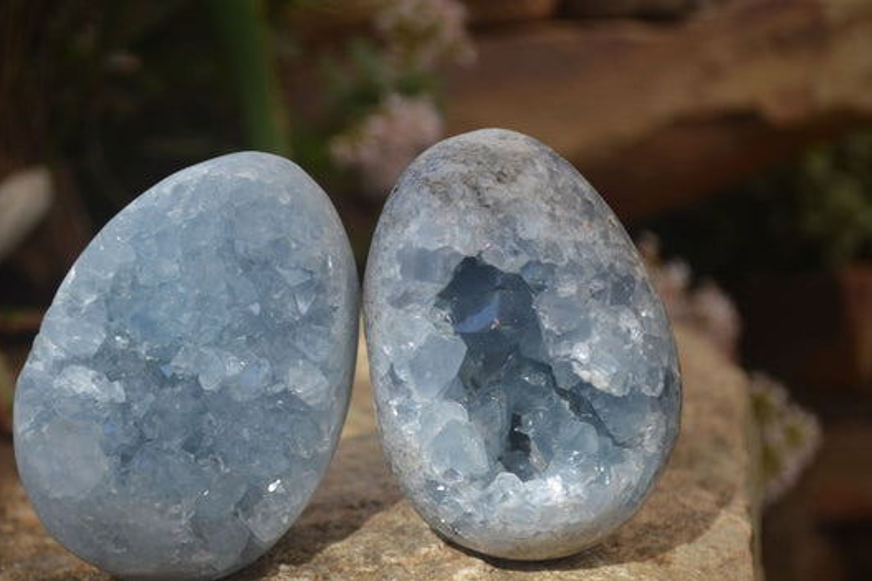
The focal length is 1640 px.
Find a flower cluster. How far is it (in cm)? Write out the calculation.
Location: (388, 141)
Endpoints: (344, 168), (434, 106)
Size in pixels = √((434 − 344)² + (168 − 106)²) = 109 px
Actual size ≈ 3.6 cm
Distance from the camera = focal length × actual size / size in pixels = 1640 × 3.6 / 109 = 54.2 cm
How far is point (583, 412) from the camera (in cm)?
33.0
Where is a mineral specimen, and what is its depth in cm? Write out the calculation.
Location: (192, 374)
Endpoints: (110, 570), (282, 159)
Size in pixels = √((282 − 110)² + (570 − 159)²) = 446 px
Actual size ≈ 8.9 cm
Distance from the camera = focal length × actual size / size in pixels = 1640 × 8.9 / 446 = 32.7 cm
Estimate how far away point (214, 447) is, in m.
0.326
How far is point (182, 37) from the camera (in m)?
0.583
